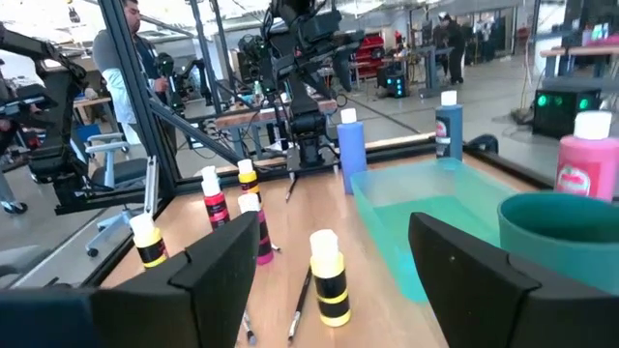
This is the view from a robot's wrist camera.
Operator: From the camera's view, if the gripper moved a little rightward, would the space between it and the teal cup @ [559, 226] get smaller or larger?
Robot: Smaller
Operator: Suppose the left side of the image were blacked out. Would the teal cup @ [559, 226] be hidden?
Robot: No
